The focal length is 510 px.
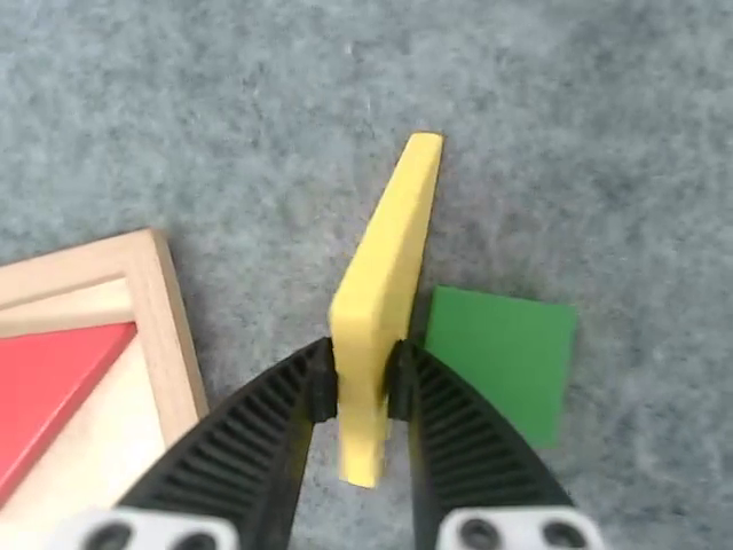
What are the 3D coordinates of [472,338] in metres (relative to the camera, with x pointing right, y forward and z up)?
(0.024, 0.129, -0.016)

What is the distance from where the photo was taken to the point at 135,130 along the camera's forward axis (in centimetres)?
14.6

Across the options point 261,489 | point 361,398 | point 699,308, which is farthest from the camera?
point 699,308

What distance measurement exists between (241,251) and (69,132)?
0.060 m

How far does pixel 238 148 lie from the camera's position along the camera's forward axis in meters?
0.144

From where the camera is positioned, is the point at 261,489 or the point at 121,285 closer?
the point at 261,489

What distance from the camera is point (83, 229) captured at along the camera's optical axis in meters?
0.145

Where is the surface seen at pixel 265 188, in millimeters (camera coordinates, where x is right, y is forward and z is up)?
(-31, 144, 24)

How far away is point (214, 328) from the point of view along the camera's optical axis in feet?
0.469

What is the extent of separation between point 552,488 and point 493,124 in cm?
9.6

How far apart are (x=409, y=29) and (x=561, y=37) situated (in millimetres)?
42

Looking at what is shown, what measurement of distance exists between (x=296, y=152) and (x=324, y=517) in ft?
0.328

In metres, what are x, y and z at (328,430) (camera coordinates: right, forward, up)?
(-0.014, 0.141, -0.042)

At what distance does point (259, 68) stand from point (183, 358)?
3.22 inches

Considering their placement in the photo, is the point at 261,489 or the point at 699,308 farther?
the point at 699,308

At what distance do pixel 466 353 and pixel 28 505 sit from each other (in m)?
0.126

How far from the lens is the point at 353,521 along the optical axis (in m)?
0.140

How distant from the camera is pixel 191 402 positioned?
5.19 inches

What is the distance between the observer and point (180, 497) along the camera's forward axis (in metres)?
0.079

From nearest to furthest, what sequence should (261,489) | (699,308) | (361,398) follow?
(261,489) < (361,398) < (699,308)

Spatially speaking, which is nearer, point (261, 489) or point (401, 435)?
point (261, 489)

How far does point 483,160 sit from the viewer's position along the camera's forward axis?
142 mm

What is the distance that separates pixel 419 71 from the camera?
14.3 centimetres
